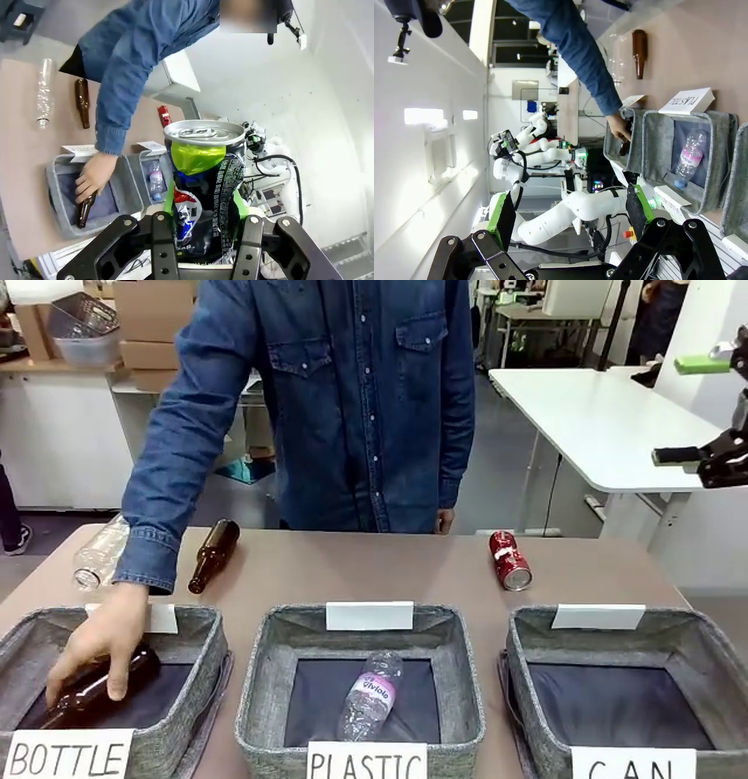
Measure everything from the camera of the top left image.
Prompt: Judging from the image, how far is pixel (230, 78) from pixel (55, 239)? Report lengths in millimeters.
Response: Looks like 3880 millimeters.

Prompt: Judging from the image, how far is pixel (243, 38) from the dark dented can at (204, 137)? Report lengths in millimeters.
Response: Looks like 3268 millimeters.

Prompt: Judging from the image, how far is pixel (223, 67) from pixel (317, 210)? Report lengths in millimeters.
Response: Looks like 3090 millimeters.

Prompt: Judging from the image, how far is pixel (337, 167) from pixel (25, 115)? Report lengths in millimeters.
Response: Looks like 4043 millimeters.

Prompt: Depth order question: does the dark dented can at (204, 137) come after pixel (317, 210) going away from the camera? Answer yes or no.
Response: no

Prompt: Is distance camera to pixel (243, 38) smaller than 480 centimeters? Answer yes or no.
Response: yes

